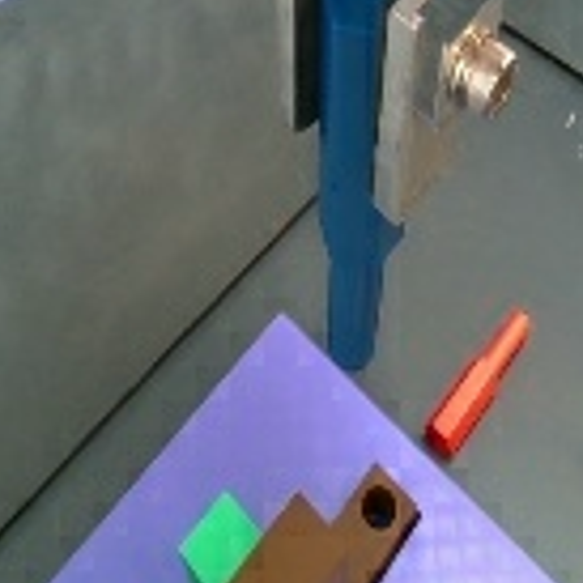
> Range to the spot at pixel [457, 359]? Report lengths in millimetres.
478 mm
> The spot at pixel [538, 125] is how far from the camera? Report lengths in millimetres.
584 mm
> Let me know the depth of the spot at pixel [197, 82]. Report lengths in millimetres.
493 mm
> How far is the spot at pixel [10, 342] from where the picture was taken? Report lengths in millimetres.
432 mm
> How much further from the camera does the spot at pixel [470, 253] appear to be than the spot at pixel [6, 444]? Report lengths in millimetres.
90 mm
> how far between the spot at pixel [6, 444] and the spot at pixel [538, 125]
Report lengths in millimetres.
468 mm
